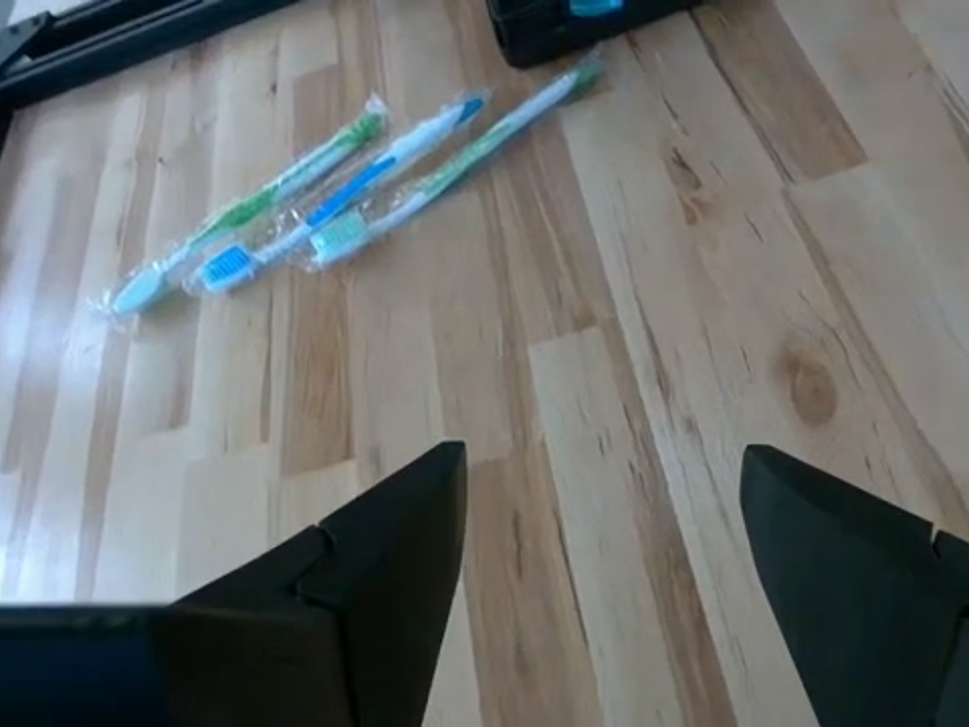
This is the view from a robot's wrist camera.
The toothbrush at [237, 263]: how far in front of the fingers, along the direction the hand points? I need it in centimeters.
25.6 centimeters.

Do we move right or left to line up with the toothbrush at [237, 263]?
Left.

